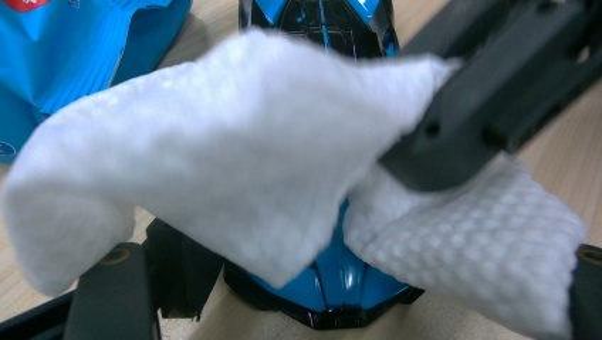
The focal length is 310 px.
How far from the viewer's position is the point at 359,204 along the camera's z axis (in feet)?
0.213

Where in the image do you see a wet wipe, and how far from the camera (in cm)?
(234, 155), 4.7 cm

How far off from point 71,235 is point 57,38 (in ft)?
0.221

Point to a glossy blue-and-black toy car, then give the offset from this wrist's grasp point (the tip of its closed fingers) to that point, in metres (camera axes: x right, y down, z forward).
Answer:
[334, 276], offset (-0.001, 0.021, -0.033)

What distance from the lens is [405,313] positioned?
0.093m

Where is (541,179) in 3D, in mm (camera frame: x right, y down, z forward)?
(93, 3, 118)

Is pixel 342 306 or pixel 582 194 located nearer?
pixel 342 306

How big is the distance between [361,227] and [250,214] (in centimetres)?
2.5

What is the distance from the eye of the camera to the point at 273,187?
52mm

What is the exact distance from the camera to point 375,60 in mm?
104

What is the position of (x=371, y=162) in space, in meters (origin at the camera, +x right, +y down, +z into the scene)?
(0.014, -0.002, 0.061)

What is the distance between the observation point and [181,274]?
6.3 centimetres

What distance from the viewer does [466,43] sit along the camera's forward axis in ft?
0.204

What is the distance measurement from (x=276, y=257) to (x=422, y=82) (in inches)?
1.76

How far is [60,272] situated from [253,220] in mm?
37

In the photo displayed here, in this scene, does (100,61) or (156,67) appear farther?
(156,67)

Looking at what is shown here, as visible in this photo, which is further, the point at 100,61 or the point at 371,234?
the point at 100,61

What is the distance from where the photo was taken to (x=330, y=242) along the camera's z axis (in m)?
0.083

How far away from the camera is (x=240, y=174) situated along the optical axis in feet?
0.164
